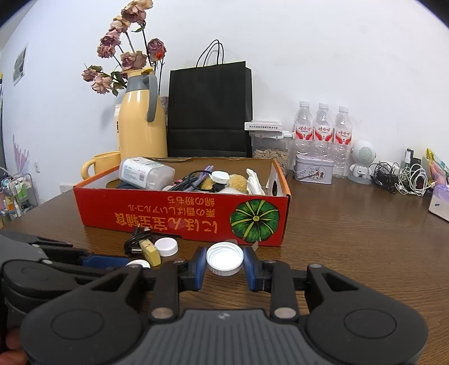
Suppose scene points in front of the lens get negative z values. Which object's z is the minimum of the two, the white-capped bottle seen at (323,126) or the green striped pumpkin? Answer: the white-capped bottle
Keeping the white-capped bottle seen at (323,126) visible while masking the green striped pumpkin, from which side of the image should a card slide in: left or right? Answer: left
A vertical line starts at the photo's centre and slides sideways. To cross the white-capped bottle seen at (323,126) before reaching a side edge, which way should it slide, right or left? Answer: right
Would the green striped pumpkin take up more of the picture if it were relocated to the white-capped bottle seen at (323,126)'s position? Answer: no
